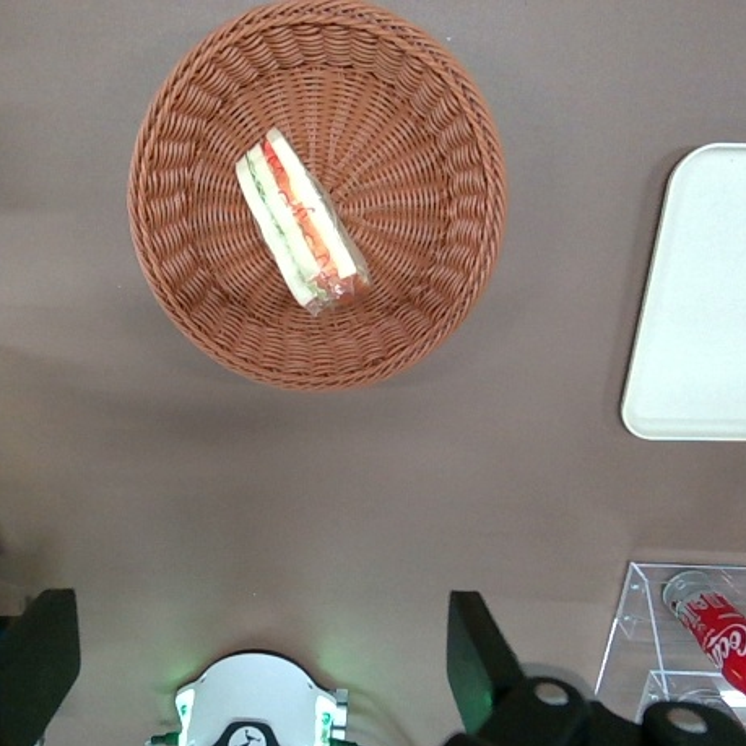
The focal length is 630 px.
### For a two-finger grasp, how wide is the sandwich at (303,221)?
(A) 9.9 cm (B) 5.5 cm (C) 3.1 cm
B

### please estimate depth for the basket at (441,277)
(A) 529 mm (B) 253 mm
A

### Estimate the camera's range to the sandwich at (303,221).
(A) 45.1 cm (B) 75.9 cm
A

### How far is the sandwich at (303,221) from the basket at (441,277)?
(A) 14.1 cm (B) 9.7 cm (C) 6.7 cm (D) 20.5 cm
A

